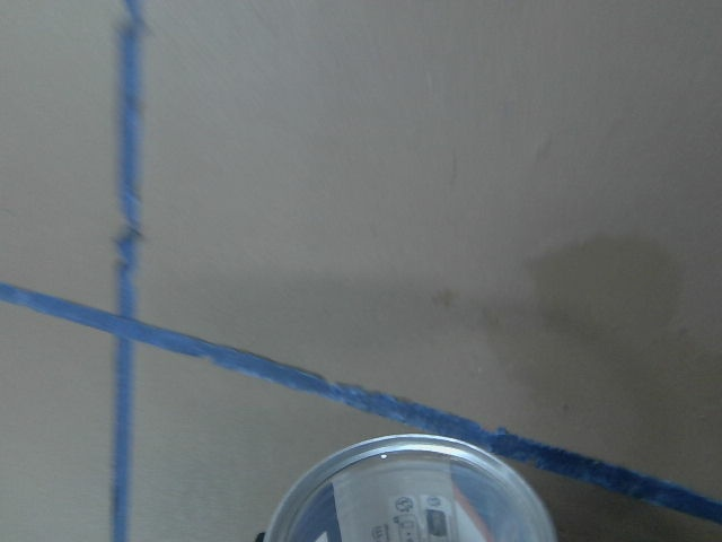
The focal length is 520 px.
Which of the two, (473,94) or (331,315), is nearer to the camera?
(473,94)

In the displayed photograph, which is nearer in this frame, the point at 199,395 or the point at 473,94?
the point at 473,94

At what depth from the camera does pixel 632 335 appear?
162 millimetres

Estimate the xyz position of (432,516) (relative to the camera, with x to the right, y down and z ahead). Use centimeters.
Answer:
(2.0, 6.9, 14.9)

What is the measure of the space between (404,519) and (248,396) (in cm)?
8.5

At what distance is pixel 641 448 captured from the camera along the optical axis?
168 mm

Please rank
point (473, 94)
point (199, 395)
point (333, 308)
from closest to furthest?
point (473, 94) → point (333, 308) → point (199, 395)

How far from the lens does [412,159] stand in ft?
0.56

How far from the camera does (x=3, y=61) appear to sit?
211 millimetres

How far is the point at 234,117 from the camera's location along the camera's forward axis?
18.7 cm

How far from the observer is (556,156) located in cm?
15.8

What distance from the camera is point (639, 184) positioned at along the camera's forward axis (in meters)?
0.15

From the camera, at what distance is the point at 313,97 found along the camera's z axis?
0.18 m

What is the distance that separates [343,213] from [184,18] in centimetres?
8.8

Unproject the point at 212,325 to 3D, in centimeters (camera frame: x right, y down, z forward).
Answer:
(-5.9, 2.1, 20.8)

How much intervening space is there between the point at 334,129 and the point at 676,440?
5.85 inches

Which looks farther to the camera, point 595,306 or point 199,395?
point 199,395

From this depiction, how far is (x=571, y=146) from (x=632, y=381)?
76 mm

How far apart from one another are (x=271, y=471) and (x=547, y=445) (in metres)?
0.11

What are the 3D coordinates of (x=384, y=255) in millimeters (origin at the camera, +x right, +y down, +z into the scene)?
(8, -6, 181)

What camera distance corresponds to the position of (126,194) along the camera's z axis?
0.21m

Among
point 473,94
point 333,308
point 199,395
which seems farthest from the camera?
point 199,395

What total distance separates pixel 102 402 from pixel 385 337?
0.14m
